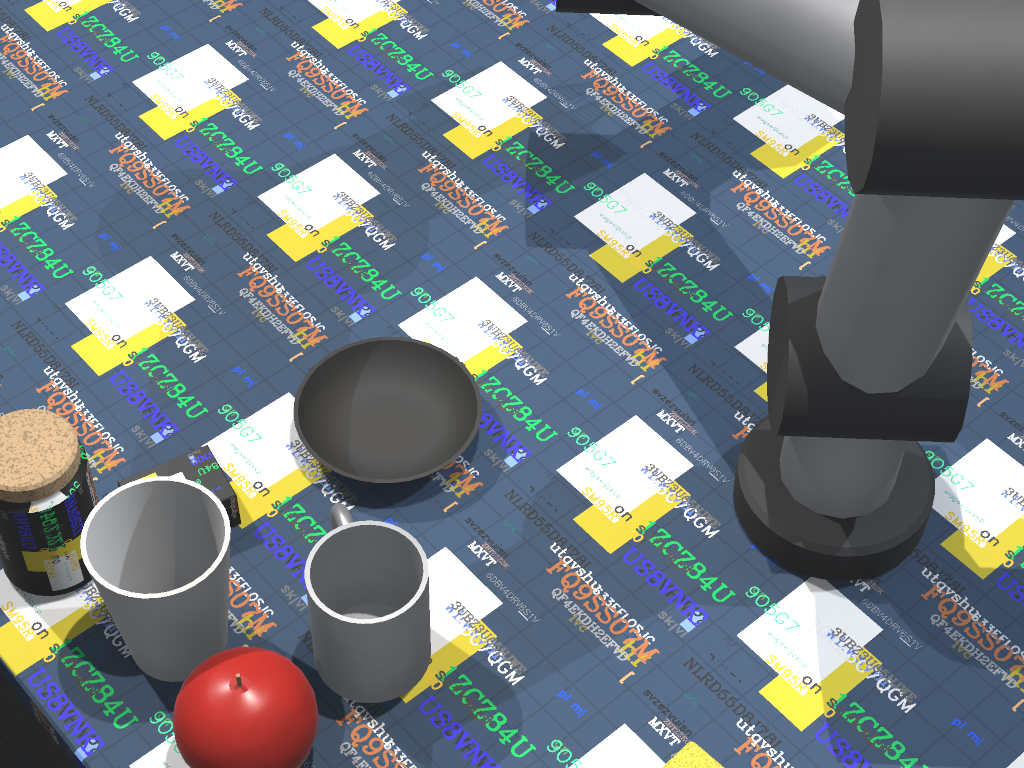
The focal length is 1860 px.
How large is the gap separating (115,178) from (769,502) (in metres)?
0.56

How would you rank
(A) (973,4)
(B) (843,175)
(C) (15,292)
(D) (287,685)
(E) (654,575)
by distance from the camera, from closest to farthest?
1. (A) (973,4)
2. (D) (287,685)
3. (E) (654,575)
4. (C) (15,292)
5. (B) (843,175)

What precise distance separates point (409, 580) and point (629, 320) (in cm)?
29.4

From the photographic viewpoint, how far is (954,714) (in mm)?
1117

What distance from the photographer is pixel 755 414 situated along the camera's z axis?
126.3 centimetres

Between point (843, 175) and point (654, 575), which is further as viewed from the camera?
point (843, 175)

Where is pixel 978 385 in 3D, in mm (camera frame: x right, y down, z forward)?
(322, 1, 1283)

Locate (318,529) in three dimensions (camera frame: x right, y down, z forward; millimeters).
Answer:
(-125, 94, 1196)

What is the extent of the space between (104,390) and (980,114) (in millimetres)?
678

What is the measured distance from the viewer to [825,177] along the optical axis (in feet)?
4.63

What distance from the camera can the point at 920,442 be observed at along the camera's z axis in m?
1.25

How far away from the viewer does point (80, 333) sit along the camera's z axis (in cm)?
129.9

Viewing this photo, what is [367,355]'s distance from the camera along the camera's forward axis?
4.151 ft

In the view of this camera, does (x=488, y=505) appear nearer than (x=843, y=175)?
Yes

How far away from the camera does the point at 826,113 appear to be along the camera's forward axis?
4.785 ft

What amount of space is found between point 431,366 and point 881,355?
1.169 feet

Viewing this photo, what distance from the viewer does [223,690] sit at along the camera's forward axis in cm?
103.3
